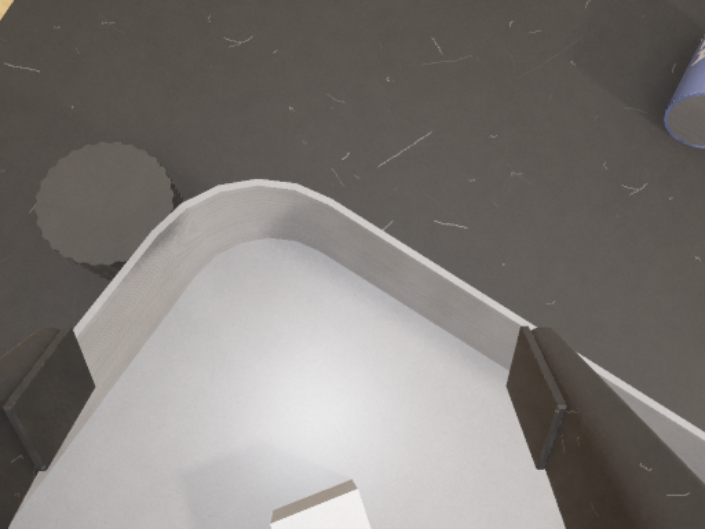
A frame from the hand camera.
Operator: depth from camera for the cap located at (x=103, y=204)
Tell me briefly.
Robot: Close to 16.1 cm.
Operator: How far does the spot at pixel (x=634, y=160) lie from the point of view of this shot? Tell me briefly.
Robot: 22.4 cm, roughly.
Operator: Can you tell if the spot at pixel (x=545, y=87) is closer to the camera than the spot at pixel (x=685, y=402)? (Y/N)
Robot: N
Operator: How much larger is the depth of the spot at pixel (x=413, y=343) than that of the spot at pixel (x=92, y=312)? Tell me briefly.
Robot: The gap is 5.9 cm.
